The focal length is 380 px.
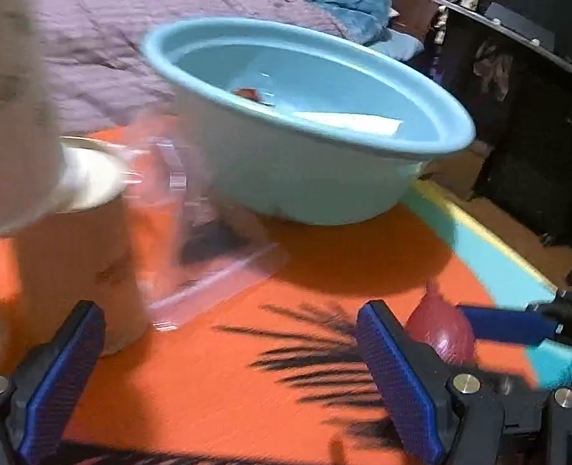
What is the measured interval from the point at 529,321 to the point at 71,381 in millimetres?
185

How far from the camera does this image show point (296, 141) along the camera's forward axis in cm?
19.8

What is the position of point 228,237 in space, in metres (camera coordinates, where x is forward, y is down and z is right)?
(0.241, 0.003, -0.036)

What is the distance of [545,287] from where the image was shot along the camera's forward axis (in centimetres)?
30.4

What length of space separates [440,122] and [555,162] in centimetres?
143.4

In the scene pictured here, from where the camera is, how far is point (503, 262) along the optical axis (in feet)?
1.033

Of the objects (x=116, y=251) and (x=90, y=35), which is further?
(x=90, y=35)

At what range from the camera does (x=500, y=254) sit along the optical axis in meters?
0.322

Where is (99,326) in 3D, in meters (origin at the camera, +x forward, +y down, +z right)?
(0.103, 0.029, -0.055)

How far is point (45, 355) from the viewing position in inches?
3.04

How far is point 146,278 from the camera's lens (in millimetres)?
208

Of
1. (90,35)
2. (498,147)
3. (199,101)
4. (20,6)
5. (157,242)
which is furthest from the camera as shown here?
(498,147)

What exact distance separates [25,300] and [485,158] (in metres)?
1.571

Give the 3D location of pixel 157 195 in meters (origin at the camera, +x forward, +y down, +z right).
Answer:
(0.186, -0.018, -0.065)

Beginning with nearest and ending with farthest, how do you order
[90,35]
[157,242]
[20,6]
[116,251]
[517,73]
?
[20,6]
[116,251]
[157,242]
[90,35]
[517,73]

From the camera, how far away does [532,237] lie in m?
1.435

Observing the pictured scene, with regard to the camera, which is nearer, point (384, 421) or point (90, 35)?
point (384, 421)

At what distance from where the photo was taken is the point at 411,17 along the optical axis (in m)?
1.475

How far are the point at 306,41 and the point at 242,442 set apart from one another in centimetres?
38.2

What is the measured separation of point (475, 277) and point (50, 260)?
0.970 feet

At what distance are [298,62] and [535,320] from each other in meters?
0.343

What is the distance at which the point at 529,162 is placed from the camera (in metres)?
1.382

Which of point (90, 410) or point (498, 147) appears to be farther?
point (498, 147)
